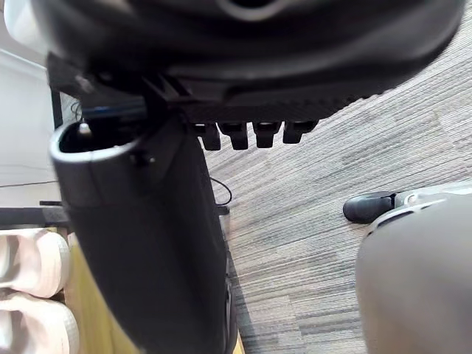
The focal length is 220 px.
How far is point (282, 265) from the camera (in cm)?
62.3
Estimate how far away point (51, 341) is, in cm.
25.4
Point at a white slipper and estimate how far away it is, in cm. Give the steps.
Pixel: (35, 256)
Opposite edges: (35, 228), (35, 295)
Apparent size = 295 − 228 = 67 px
Actual size ≈ 8.8 cm
Depth = focal length × actual size / apparent size = 220 × 8.8 / 67 = 28.9 cm
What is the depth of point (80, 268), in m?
0.308
